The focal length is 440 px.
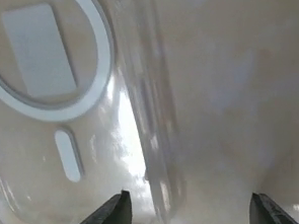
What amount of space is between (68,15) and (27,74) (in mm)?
28

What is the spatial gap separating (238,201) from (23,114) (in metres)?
0.086

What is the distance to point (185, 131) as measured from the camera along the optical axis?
14.9 cm

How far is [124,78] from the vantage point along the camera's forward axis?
0.492 feet

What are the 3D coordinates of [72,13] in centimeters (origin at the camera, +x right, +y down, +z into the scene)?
(-2.4, -3.2, 14.8)

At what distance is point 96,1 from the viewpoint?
0.471 ft

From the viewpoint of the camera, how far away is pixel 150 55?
0.144 meters

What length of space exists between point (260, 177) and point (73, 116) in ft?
0.230

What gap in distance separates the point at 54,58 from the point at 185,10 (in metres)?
0.050

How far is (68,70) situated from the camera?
0.156 m

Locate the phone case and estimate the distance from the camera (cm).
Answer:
(38, 47), 15.7 cm

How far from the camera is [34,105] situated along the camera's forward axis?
0.547ft

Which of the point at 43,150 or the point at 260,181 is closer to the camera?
the point at 260,181

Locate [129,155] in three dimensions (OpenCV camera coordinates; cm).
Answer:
(-0.7, 1.6, 16.0)

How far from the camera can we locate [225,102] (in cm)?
14.1

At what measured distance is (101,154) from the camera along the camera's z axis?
16.4 cm

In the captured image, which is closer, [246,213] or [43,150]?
[246,213]
